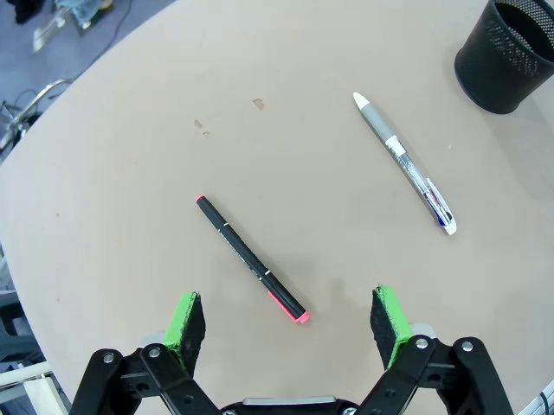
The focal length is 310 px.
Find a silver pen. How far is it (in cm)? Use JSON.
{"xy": [405, 164], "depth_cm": 23.5}
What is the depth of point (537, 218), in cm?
21.6
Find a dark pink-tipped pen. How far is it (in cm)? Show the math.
Pixel: (250, 259)
Endpoints: (196, 199), (305, 321)
Apparent size = sqrt((305 - 196)^2 + (321 - 199)^2) = 164 px
Physical size ≈ 13.2 cm
Depth = focal length * physical size / apparent size = 310 * 13.2 / 164 = 25.0 cm
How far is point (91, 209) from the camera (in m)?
0.281
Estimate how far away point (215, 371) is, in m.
0.245
